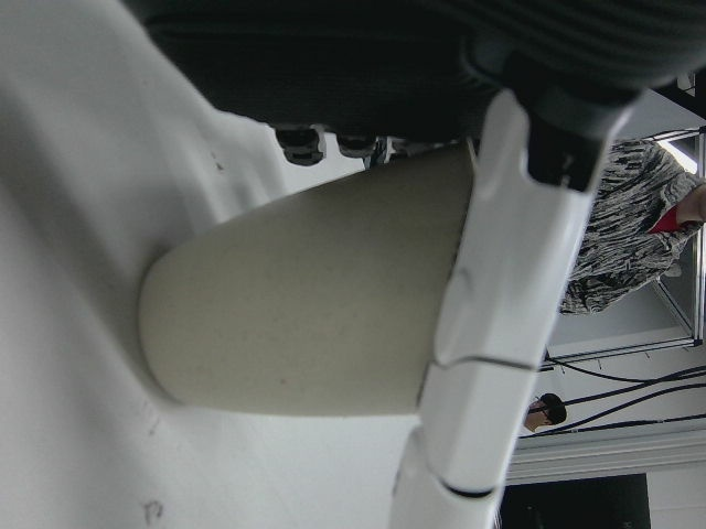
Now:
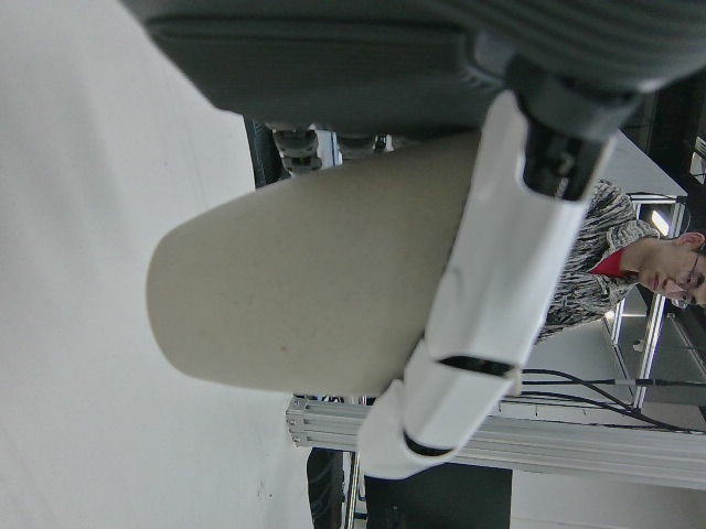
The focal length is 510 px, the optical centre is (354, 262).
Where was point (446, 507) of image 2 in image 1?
[580, 498]
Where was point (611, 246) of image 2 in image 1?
[667, 203]
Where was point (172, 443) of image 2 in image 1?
out of view
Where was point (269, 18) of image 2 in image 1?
on the gripper
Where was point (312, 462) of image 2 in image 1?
hidden
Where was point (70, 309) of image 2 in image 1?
[366, 474]
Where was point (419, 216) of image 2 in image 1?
moved
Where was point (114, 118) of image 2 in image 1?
hidden
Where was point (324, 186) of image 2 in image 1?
moved
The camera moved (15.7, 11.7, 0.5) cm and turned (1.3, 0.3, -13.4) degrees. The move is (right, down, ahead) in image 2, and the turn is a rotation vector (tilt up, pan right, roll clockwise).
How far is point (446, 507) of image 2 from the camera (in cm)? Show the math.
Same point in image 1: (580, 498)
Lens distortion: small
With the camera's turn undone = (580, 498) rotated by (-1.3, -0.3, 13.4) degrees = (517, 558)
Shift in x = 517 - 446 = 71 px
Pixels from centre = 517 - 354 = 163 px
Depth = (focal length * move right - pixels from centre * move ahead) / shift = (510 * 15.7 - 163 * 0.5) / 71 = (8007 - 81.5) / 71 = 7925.5 / 71 = 111.6 cm
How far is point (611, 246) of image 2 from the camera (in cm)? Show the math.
Same point in image 1: (667, 203)
Lens distortion: small
With the camera's turn undone = (667, 203) rotated by (-1.3, -0.3, 13.4) degrees = (667, 288)
Shift in x = 667 - 611 = 56 px
Pixels from centre = 667 - 354 = 313 px
Depth = (focal length * move right - pixels from centre * move ahead) / shift = (510 * 15.7 - 313 * 0.5) / 56 = (8007 - 156.5) / 56 = 7850.5 / 56 = 140.2 cm
